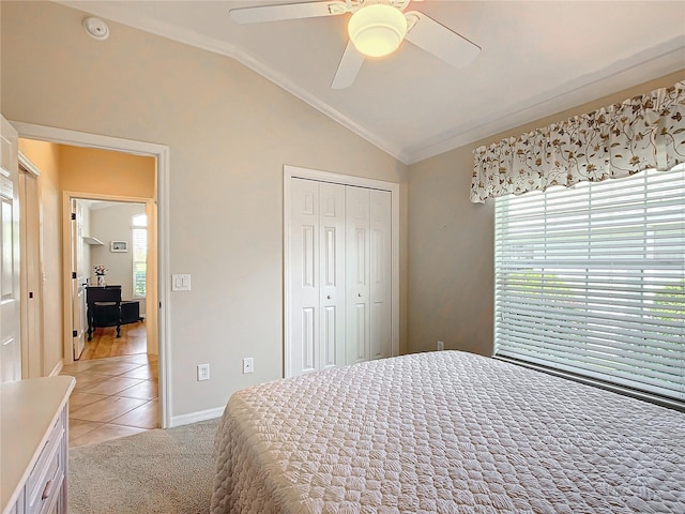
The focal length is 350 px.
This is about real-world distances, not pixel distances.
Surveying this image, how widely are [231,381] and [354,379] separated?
1.51 m

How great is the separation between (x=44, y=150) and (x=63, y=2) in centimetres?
165

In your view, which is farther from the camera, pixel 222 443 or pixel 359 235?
pixel 359 235

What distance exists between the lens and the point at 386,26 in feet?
4.45

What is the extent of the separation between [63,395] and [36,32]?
2320 millimetres

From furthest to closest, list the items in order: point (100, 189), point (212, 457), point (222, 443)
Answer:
point (100, 189) → point (212, 457) → point (222, 443)

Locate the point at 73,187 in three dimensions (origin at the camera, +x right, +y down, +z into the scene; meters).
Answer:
(-3.15, -0.81, 4.12)

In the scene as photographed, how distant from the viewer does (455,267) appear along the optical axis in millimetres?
3236

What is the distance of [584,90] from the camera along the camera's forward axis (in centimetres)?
227

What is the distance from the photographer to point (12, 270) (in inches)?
76.8

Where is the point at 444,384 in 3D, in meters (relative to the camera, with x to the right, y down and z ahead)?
(0.48, 0.60, 1.66)

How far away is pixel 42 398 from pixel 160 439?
59.0 inches

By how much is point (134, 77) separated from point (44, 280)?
2.26 m

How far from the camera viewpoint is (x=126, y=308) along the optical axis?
22.1ft

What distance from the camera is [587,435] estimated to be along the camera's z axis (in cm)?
118

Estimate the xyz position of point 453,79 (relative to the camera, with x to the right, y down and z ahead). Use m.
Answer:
(0.80, -1.28, 2.55)

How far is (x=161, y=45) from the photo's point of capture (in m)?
2.55

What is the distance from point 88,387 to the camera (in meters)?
3.50

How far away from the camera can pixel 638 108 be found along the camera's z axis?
6.44 ft

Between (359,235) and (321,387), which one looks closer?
(321,387)

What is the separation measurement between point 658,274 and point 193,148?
124 inches

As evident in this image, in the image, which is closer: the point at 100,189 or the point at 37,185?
the point at 37,185

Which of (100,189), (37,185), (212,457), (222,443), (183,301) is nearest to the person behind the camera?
(222,443)
